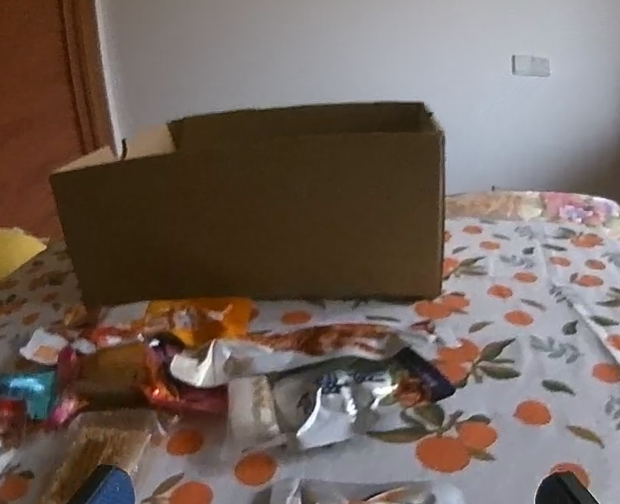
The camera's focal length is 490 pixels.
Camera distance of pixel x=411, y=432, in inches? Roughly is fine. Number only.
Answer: 9
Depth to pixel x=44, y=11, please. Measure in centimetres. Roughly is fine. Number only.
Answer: 101
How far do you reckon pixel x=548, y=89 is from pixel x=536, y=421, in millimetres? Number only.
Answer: 2046
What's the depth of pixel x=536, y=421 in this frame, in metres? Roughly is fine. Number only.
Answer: 0.22
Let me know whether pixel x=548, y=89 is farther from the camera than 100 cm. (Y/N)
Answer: Y.
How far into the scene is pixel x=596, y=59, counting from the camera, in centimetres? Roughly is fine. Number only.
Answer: 175
